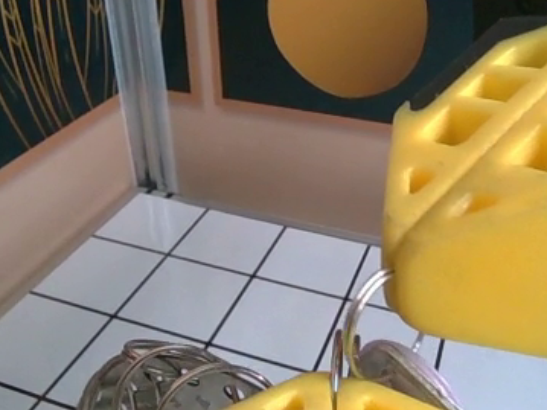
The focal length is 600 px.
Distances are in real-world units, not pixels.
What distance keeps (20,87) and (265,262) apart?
0.983 feet

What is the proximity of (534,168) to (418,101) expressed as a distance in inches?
1.32

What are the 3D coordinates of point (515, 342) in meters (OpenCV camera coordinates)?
(0.036, 0.021, 0.088)

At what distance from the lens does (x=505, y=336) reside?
0.09 m

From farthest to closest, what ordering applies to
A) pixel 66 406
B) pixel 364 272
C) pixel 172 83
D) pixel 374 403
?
pixel 172 83 > pixel 364 272 > pixel 66 406 > pixel 374 403

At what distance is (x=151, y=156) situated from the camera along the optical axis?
80.8 centimetres

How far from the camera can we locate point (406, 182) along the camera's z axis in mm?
98

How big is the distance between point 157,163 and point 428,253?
2.474 feet

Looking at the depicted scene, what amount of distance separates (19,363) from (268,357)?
0.22 m

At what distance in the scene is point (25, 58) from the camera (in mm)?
600

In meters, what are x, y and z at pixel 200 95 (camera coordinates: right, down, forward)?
(-0.090, -0.137, 0.757)

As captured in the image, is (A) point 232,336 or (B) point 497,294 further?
(A) point 232,336

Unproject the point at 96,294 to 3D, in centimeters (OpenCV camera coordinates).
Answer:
(-17.4, 8.9, 61.5)

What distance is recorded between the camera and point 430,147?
10.1cm

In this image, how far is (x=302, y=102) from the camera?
2.331 feet

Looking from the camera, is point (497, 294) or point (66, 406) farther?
point (66, 406)

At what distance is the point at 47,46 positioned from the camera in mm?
624

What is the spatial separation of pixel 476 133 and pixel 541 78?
0.02 m

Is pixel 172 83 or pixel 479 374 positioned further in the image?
pixel 172 83

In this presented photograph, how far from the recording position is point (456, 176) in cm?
9.2

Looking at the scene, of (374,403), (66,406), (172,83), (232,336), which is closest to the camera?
(374,403)

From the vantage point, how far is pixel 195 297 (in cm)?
60.7

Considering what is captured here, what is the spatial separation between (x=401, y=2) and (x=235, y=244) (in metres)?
0.31
